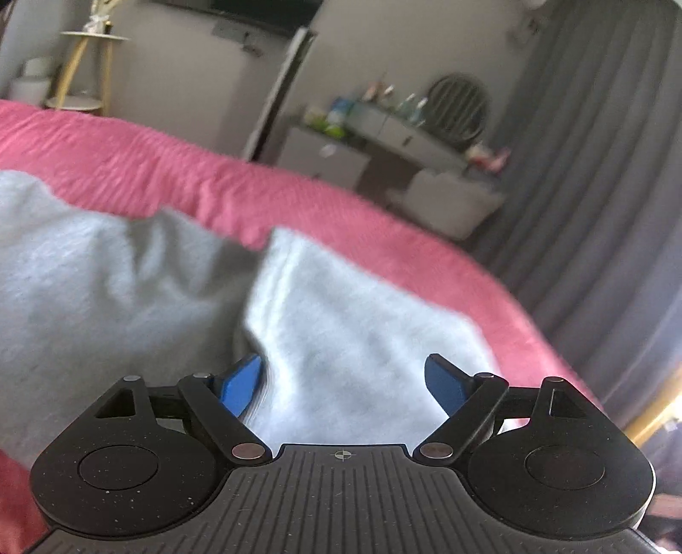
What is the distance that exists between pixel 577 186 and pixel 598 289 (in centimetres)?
55.3

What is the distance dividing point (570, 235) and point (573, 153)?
483mm

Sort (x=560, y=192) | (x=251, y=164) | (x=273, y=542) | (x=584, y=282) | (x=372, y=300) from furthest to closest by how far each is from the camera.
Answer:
(x=560, y=192) → (x=584, y=282) → (x=251, y=164) → (x=372, y=300) → (x=273, y=542)

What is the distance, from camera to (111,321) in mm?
163

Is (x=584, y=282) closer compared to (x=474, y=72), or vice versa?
(x=584, y=282)

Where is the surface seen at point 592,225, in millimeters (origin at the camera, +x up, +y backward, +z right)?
(260, -1109, 1137)

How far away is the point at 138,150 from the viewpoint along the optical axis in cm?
39.5

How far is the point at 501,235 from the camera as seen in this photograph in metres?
1.649

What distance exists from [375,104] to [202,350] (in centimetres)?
175.2

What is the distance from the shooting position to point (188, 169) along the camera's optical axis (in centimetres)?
43.2

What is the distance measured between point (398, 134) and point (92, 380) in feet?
5.482

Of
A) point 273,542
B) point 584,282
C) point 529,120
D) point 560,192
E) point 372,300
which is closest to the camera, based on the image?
point 273,542

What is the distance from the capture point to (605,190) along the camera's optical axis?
104.5cm

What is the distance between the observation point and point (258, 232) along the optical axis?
386 mm

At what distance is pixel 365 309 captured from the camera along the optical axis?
27.6cm

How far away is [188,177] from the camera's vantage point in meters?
0.412

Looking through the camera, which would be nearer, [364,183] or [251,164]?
[251,164]

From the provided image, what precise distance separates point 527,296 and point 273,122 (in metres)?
1.578

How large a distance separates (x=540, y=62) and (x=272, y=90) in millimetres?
1846

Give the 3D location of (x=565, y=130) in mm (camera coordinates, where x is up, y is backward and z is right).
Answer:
(857, -1316, 1254)

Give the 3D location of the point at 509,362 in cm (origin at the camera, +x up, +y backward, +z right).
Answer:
(-12.2, -42.3, 24.9)

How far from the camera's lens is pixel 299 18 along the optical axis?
4.422 feet

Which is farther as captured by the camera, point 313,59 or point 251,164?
point 313,59
